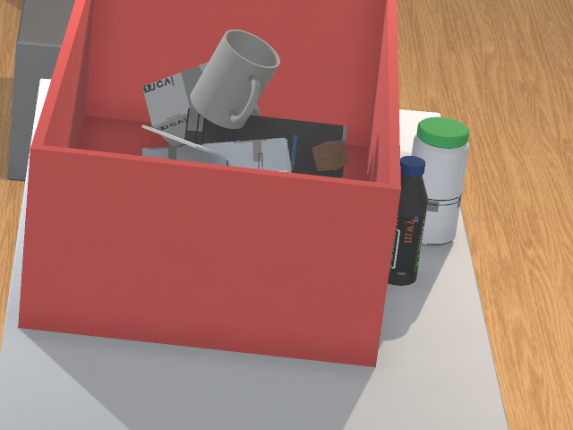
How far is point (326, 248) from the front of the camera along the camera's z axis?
2.692 meters

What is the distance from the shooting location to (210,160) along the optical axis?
9.595 ft

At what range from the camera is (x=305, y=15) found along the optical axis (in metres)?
3.203

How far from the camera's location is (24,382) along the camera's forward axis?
2642 millimetres

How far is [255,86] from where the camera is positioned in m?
2.981

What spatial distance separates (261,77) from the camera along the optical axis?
3.006 m

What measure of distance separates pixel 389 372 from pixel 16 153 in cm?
238.5

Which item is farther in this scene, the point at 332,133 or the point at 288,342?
the point at 332,133

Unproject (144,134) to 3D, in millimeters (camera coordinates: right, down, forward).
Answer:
(-186, -105, 3240)

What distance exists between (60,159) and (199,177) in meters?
0.150

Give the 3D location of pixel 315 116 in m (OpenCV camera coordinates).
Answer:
(0.038, -0.131, 3.264)

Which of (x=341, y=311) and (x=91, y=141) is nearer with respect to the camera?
(x=341, y=311)

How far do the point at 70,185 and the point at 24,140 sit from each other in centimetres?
235.9

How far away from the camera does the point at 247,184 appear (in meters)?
2.661

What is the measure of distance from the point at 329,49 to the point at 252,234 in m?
0.593

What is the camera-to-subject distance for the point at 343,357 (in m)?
2.750

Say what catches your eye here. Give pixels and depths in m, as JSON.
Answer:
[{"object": "mug", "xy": [235, 79], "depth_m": 3.001}, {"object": "cube", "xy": [330, 155], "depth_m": 3.030}]

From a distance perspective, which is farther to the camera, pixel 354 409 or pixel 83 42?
pixel 83 42
